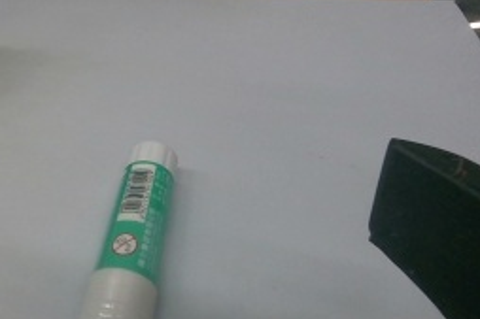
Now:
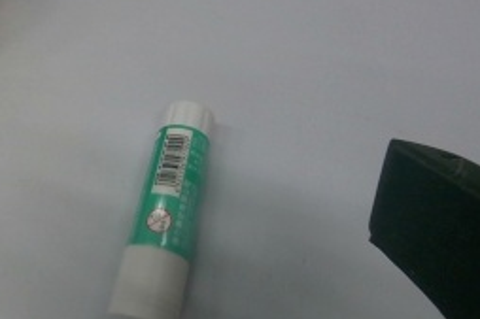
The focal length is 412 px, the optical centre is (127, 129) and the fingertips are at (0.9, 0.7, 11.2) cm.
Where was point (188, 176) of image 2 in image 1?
[152, 204]
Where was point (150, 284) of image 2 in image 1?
[118, 305]
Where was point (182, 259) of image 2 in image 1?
[149, 282]
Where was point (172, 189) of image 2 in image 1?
[138, 216]
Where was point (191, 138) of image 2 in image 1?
[155, 172]
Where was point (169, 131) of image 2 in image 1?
[133, 167]
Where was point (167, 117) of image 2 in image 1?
[131, 158]
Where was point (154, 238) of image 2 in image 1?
[119, 261]
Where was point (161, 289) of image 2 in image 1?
[130, 311]
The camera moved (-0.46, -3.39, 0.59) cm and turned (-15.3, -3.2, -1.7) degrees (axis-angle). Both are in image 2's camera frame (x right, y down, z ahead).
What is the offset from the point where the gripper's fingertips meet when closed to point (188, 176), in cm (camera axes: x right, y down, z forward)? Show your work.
Match in image 1: (152, 204)
Lens distortion: small
Without the rotation = (152, 204) rotated by (15.3, 3.2, 1.7) degrees = (174, 94)
Parallax in y = 94 - 176 = -82 px
Pixels from centre = 94 - 129 = -35 px
Depth = (focal length * move down - pixels from centre * move ahead) / parallax = (412 * (-3.39) - (-35) * 0.59) / (-82) = (-1396.68 - (-20.65)) / (-82) = -1376.03 / (-82) = 16.8 cm
Right of the camera = (x - centre x) * depth / focal length = (188 - 127) * 16.8 / 412 = 2.5 cm
Down from the camera = (y - centre y) * depth / focal length = (176 - 129) * 16.8 / 412 = 1.9 cm
From the fingertips = (right, down, depth) - fingertips = (2.5, 1.9, 16.8) - (0.9, 0.7, 11.2) = (1.6, 1.2, 5.6) cm
Between the fingers? no
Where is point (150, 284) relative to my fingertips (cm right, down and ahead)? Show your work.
Match in image 1: (118, 305)
Lens distortion: small
Without the rotation = (118, 305) rotated by (15.3, 3.2, 1.7) degrees = (138, 186)
Parallax in y = 186 - 284 = -98 px
Pixels from centre = 186 - 129 = 57 px
Depth = (focal length * move down - pixels from centre * move ahead) / parallax = (412 * (-3.39) - 57 * 0.59) / (-98) = (-1396.68 - 33.63) / (-98) = -1430.31 / (-98) = 14.6 cm
Right of the camera = (x - centre x) * depth / focal length = (150 - 127) * 14.6 / 412 = 0.8 cm
Down from the camera = (y - centre y) * depth / focal length = (284 - 129) * 14.6 / 412 = 5.5 cm
From the fingertips = (right, down, depth) - fingertips = (0.8, 5.5, 14.6) - (0.9, 0.7, 11.2) = (-0.1, 4.8, 3.4) cm
Between the fingers? no
